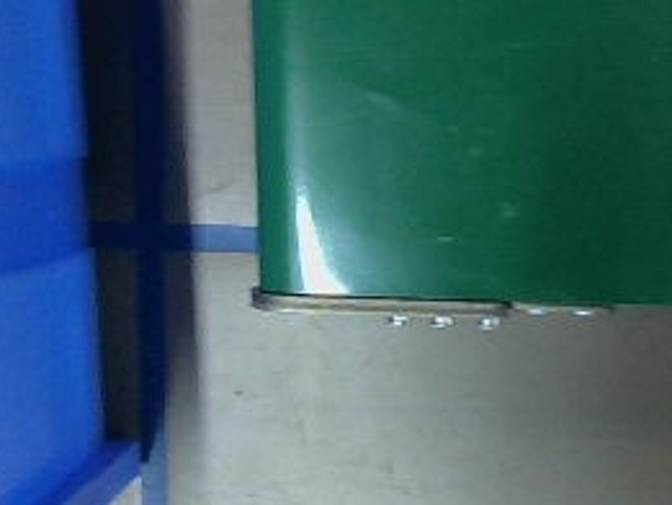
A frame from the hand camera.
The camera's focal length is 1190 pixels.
(1) Distance of the surface at (377, 109) from the lens? (in millimeters)
Solution: About 372 millimetres.
(2) What depth would a depth sensor at the camera report for the surface at (274, 117)? (in millimeters)
Solution: Estimated at 376 millimetres.
(3) Camera-to-surface at (233, 19) range? (in millimeters)
Solution: It's about 442 millimetres away.
(4) Please report the distance between the lens and the surface at (269, 135). (in millimeters)
Solution: Somewhere near 377 millimetres.
(5) Camera-to-surface at (451, 42) range? (in millimeters)
Solution: Around 366 millimetres.
(6) What's the camera depth reading for the surface at (52, 145)? (in millimeters)
Solution: 415 millimetres, roughly.
